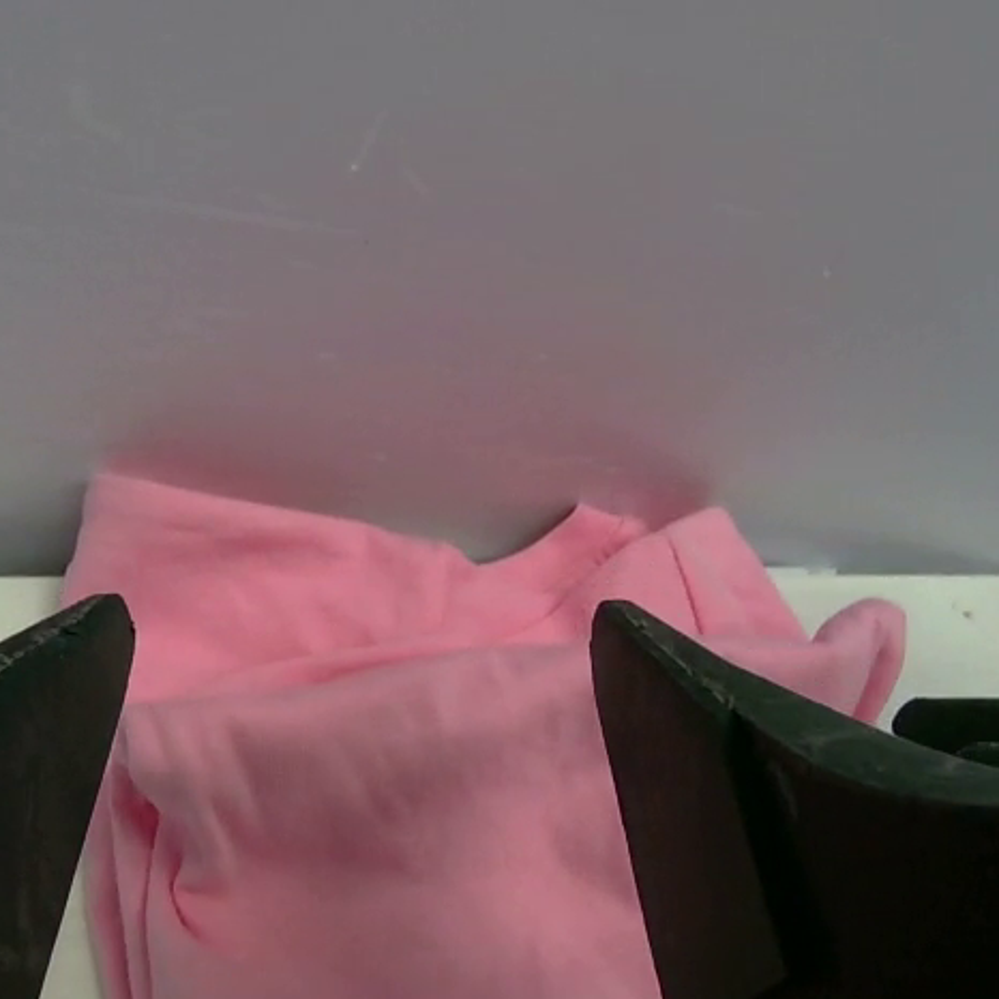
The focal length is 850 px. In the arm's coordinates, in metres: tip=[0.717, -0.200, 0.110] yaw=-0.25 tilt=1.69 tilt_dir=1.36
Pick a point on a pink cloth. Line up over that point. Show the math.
Pink cloth: pixel (356, 830)
Where the gripper would land: (293, 746)
Error right in the image ≈ 0.019 m
Error up in the image ≈ -0.007 m
Image right, in the arm's axes = (cos(yaw), sin(yaw)) = (cos(-0.25), sin(-0.25)) = (0.969, -0.247)
Image up, in the arm's axes = (-sin(yaw), cos(yaw)) = (0.247, 0.969)
Move = error right × image right + error up × image up = 0.019 × (0.969, -0.247) + (-0.007) × (0.247, 0.969) = (0.017, -0.011) m
Target = tip + move = (0.717, -0.200) + (0.017, -0.011) = (0.734, -0.211) m
Distance to move = √(0.017² + (-0.011)²) = 0.02025 m
Lined up already (within 0.02 m)? 0.02025 ≥ 0.02, so no
